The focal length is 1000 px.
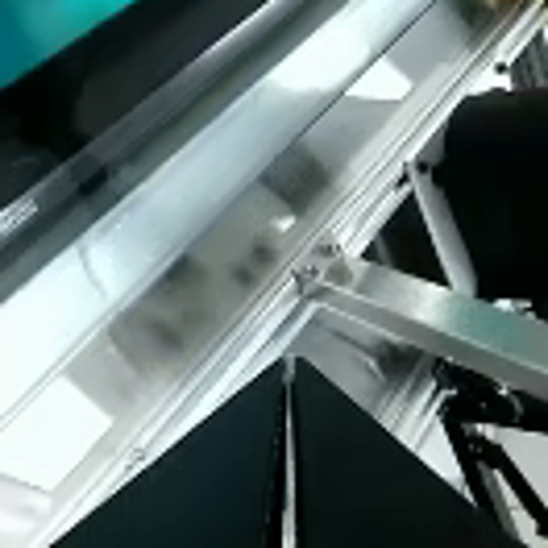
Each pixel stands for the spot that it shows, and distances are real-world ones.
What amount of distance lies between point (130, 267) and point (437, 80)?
0.953 feet

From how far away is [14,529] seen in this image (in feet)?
1.379

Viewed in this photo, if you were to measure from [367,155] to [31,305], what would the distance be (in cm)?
25.0

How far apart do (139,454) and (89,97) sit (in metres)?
0.165

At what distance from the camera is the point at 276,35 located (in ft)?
1.816

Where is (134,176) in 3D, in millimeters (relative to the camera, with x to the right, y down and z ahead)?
(-66, -46, 473)

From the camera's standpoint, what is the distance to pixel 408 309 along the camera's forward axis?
1.506 feet

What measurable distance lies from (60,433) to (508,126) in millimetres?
327

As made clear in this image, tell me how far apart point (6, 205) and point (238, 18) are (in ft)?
0.592

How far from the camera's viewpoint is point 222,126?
50.9 centimetres

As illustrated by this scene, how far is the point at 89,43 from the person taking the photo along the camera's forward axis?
460mm

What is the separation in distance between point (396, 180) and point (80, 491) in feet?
0.873

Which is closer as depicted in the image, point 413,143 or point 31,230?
point 31,230

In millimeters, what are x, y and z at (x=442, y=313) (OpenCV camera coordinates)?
(75, 18, 448)

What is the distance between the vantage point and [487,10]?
2.367 ft

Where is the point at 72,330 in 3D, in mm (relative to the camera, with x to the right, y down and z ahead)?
(-87, 24, 436)

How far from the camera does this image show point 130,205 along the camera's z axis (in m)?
0.467

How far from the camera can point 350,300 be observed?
0.487 meters

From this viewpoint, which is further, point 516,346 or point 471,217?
point 471,217

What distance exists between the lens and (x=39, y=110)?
439 mm

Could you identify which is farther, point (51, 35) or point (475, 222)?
point (475, 222)
